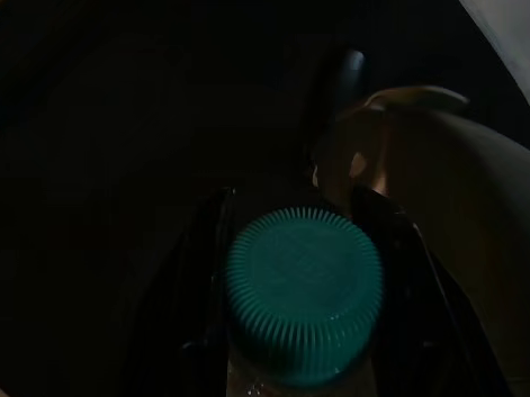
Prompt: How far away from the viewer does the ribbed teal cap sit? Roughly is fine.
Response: Approximately 0.08 meters

